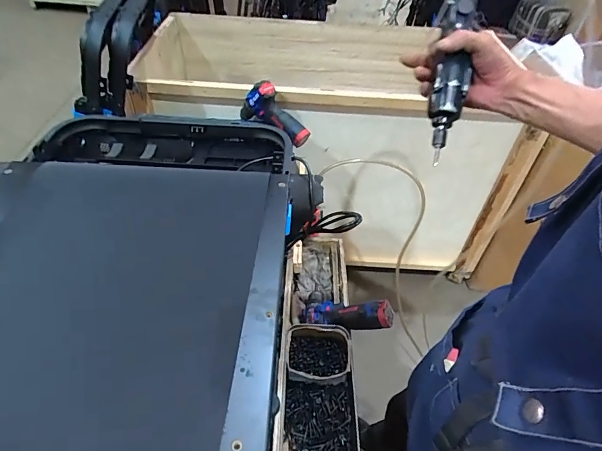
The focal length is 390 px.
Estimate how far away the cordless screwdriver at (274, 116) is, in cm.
108.2
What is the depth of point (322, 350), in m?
0.742
